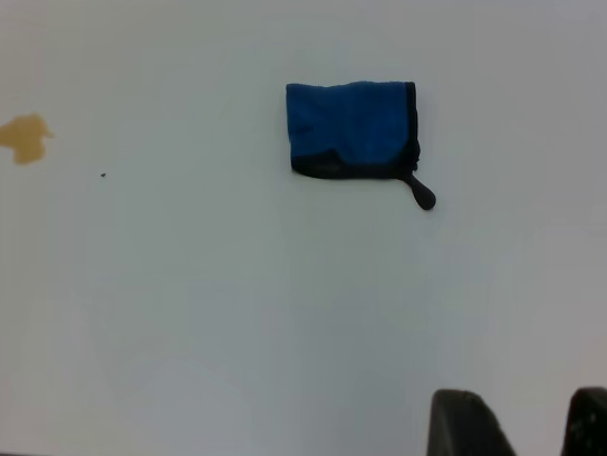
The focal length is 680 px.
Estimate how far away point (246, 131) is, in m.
0.615
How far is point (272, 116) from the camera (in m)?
0.624
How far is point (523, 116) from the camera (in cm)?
62.3
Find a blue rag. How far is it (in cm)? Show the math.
Location: (353, 131)
Edges: (291, 149), (418, 145)
Size in the image = sqrt((418 - 291)^2 + (149 - 145)^2) = 127 px
Physical size: about 11.1 cm
Depth = focal length * physical size / size in the image = 680 * 11.1 / 127 = 59.4 cm
